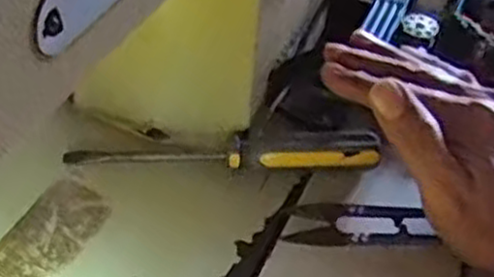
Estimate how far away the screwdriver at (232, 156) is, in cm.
42.0
